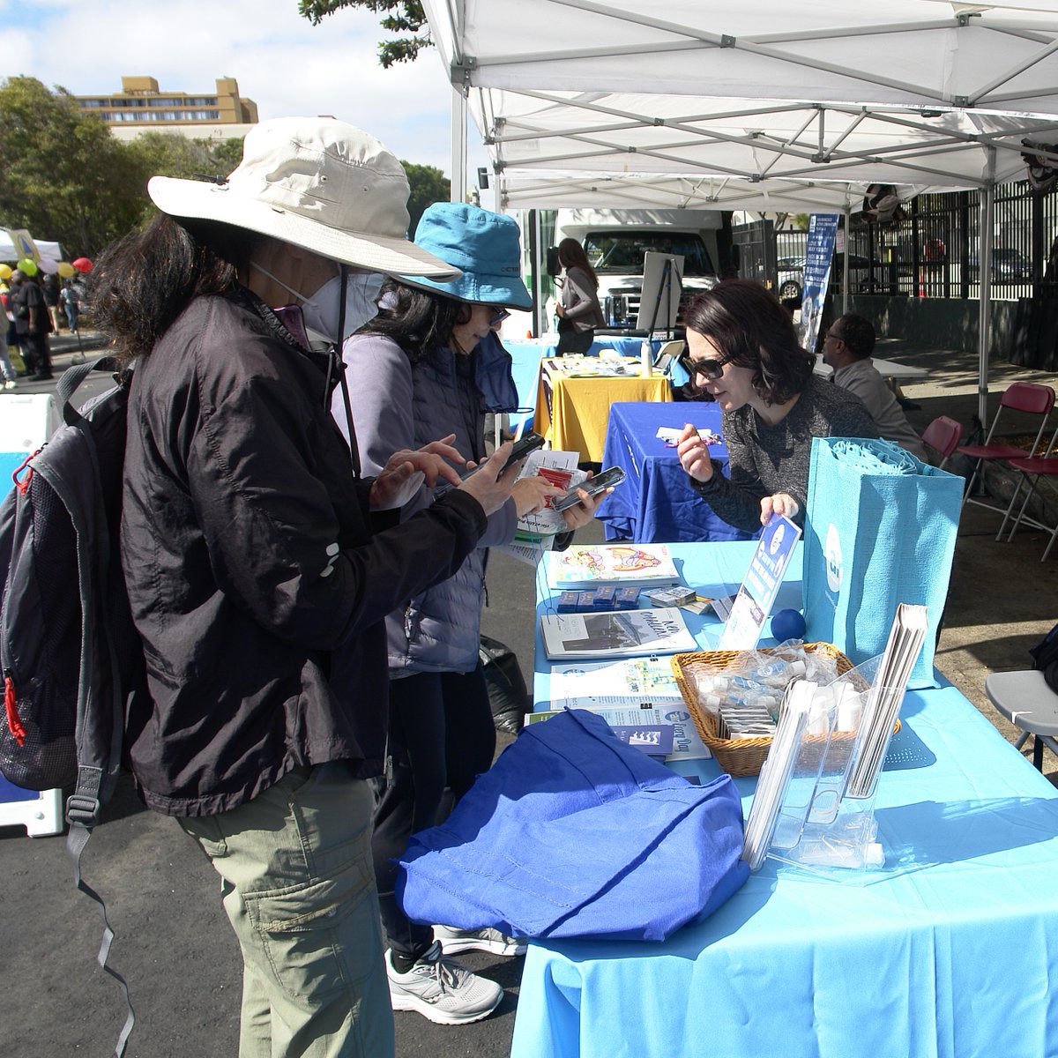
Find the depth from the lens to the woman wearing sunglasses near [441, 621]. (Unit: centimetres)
~255.9 centimetres
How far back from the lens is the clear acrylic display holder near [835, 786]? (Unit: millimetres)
~1886 millimetres
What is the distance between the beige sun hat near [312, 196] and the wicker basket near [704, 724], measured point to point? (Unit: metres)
~0.994 metres
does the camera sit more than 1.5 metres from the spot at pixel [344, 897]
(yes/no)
yes
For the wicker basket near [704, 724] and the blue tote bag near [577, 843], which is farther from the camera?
the wicker basket
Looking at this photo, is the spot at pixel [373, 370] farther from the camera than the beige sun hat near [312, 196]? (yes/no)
yes
